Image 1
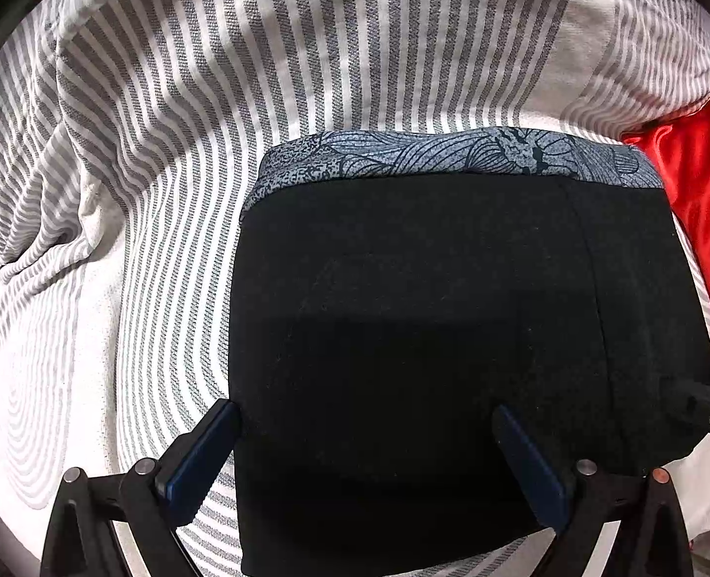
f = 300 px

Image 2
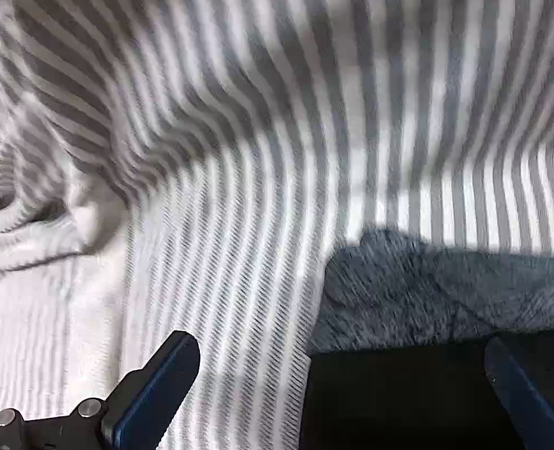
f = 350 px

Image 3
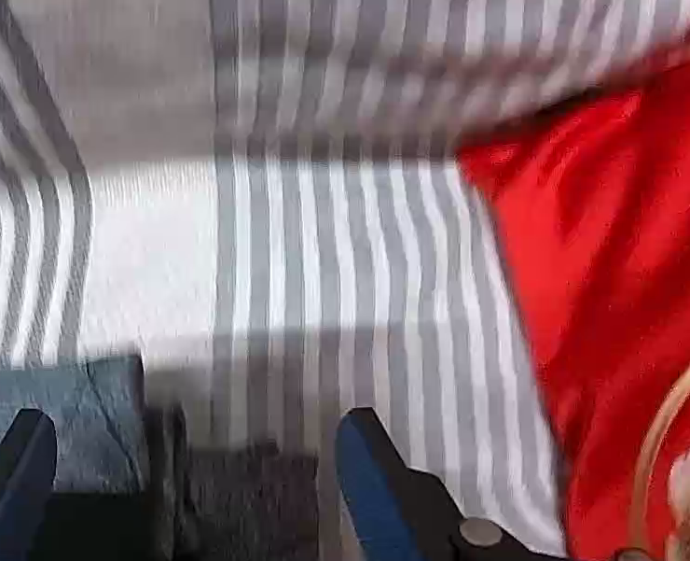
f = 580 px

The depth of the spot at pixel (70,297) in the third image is 0.20 m.
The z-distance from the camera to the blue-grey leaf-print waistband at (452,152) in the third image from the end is 0.12 m.
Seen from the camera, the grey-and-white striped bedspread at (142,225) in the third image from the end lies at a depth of 0.24 m.
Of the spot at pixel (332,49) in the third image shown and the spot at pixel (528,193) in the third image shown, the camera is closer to the spot at pixel (332,49) in the third image shown.
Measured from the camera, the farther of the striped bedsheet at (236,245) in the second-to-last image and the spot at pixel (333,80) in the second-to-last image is the striped bedsheet at (236,245) in the second-to-last image.
